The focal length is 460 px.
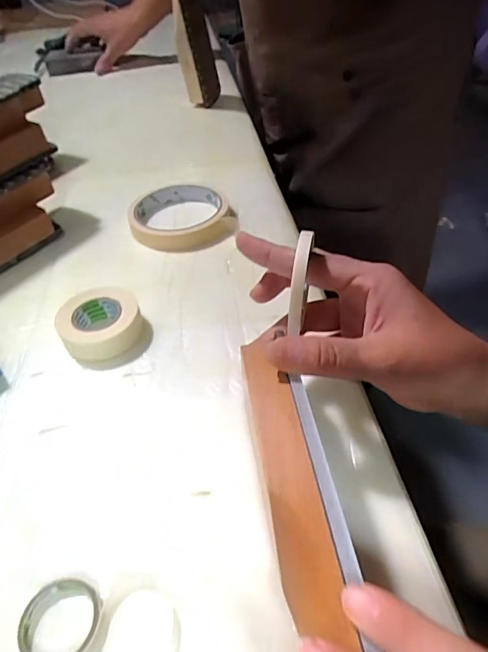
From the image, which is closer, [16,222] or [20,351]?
[20,351]

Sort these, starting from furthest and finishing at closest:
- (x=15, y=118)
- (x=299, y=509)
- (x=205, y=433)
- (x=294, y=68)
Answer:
(x=294, y=68)
(x=15, y=118)
(x=205, y=433)
(x=299, y=509)

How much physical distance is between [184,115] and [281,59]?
0.14m

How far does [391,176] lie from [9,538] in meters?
0.61

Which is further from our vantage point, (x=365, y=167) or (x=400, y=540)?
(x=365, y=167)

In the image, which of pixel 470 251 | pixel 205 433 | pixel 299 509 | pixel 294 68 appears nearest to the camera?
pixel 299 509

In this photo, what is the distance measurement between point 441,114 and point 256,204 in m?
0.33

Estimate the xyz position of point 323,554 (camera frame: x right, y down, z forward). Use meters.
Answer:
(0.029, 0.085, 0.168)

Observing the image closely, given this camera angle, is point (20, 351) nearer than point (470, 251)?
Yes

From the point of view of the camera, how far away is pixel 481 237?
159.2cm

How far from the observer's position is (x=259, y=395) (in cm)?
21.8

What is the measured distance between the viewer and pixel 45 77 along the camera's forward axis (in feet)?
2.58

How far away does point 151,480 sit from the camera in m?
0.25

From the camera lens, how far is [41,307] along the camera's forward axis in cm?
35.5

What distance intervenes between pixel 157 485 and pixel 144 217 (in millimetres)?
279

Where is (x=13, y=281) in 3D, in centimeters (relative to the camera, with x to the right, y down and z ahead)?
(-19.2, -3.7, 38.5)

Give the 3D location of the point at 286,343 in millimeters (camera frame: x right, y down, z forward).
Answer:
(21, 9, 224)

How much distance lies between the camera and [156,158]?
1.741 feet

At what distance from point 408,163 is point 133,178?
37.6 centimetres

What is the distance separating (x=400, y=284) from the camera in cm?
22.9

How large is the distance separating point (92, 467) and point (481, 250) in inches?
64.66

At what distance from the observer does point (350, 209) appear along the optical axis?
2.187 ft

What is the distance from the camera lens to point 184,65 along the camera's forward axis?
0.61 metres
